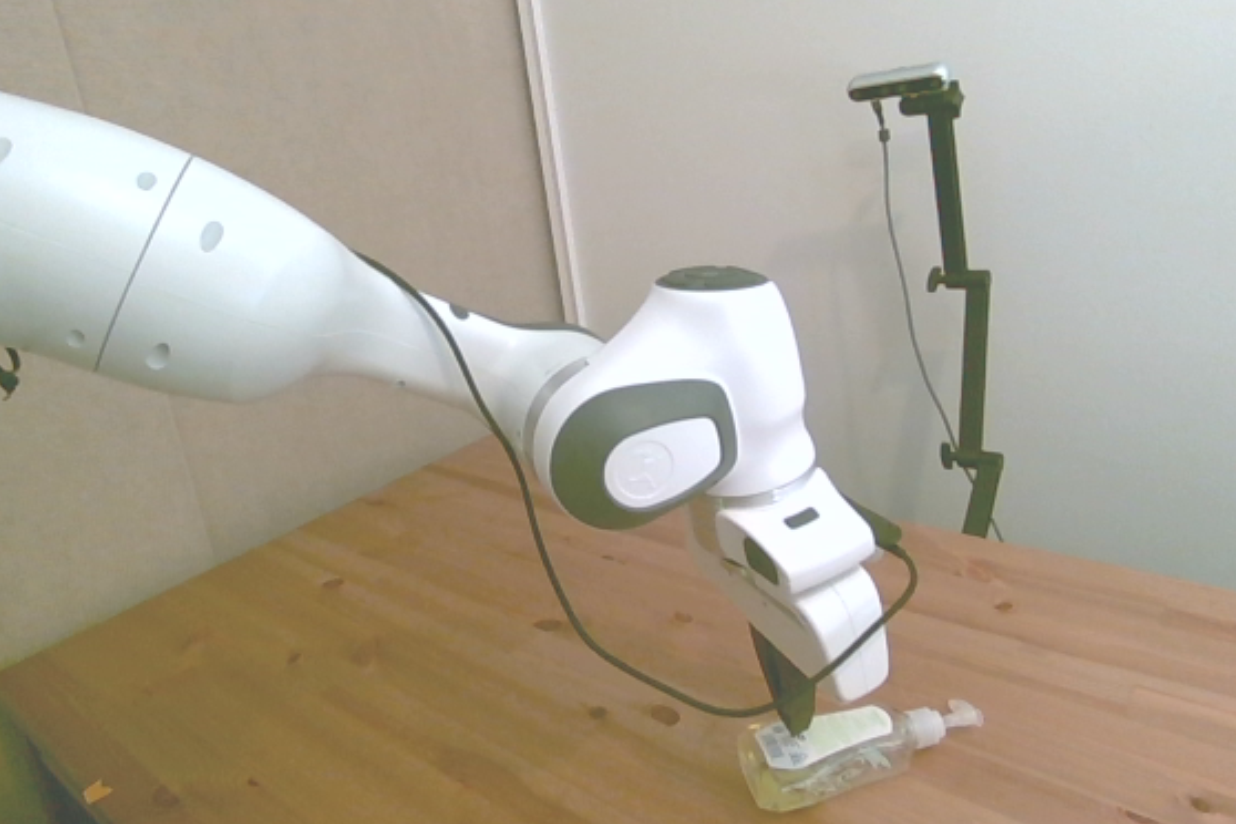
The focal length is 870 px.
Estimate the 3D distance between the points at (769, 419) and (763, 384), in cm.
2.3
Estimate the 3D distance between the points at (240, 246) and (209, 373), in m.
0.06
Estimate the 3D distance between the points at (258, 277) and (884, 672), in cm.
40.4
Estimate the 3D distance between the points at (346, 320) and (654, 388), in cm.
16.7
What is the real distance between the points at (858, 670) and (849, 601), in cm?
4.1
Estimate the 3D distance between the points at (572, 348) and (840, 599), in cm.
21.5
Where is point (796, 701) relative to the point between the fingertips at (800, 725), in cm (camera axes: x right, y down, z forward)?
-0.8, -2.8, -2.5
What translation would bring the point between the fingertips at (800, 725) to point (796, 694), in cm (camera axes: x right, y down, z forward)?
-0.9, -3.4, -2.8
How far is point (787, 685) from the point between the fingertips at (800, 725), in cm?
5.6
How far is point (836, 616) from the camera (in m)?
0.49
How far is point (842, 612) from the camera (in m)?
0.50
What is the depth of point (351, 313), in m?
0.46
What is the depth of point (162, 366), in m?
0.38
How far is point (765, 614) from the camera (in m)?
0.57
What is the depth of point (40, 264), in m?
0.34
